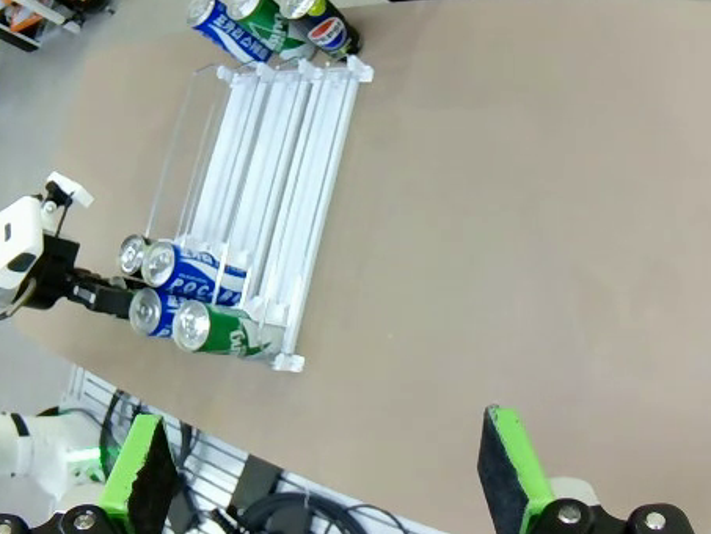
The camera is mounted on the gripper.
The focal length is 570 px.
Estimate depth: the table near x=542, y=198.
~549 millimetres
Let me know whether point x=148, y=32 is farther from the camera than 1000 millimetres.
yes
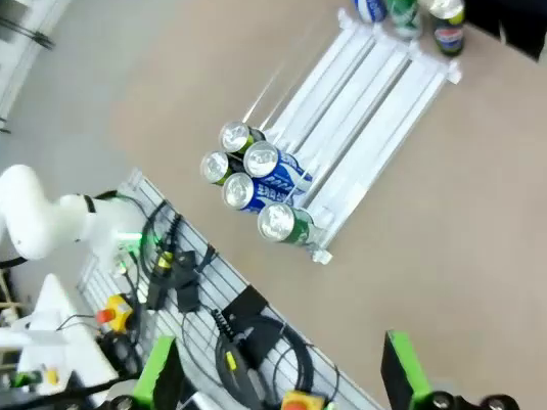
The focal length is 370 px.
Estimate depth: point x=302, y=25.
~676 millimetres
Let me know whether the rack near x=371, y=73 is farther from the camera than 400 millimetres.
yes
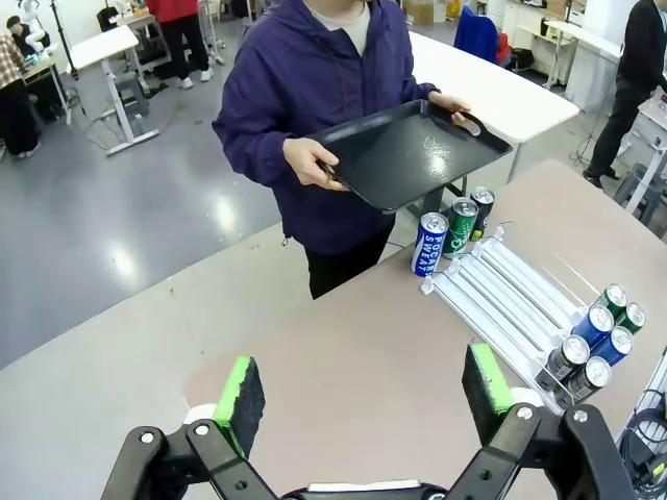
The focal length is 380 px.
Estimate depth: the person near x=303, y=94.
~691 millimetres
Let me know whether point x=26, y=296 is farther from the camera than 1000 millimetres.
yes
